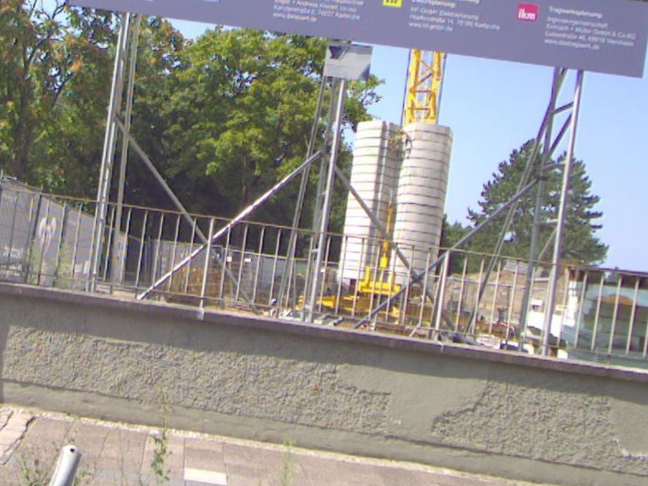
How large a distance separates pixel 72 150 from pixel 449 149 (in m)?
14.0

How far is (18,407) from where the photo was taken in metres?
6.79

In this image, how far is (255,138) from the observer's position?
32.4m

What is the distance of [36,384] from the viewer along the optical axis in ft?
22.6

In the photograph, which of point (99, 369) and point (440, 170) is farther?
point (440, 170)

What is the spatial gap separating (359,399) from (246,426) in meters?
0.94

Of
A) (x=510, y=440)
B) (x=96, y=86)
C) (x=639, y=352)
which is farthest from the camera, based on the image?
(x=96, y=86)

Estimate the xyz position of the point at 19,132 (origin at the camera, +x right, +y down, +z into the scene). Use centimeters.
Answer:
(-1191, -426, 3316)

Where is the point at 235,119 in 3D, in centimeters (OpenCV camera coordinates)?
(-330, -436, 3240)

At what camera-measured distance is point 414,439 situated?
735 centimetres

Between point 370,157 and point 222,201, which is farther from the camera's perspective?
point 222,201

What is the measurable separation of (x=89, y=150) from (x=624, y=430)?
28.6 m

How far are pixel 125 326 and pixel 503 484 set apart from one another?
10.4ft

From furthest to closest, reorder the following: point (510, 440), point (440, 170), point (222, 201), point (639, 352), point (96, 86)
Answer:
point (222, 201), point (96, 86), point (440, 170), point (639, 352), point (510, 440)

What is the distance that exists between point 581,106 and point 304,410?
3.50m

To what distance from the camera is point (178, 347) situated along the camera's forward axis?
7099 millimetres

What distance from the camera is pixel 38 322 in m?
6.93

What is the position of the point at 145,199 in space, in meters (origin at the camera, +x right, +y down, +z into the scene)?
(-9.71, -2.29, 47.10)

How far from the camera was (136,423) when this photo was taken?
6.99 meters

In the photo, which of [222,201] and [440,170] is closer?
[440,170]

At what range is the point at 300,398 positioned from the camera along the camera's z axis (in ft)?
23.8

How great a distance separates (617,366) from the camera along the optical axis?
758cm

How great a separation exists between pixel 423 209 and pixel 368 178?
2.03 m
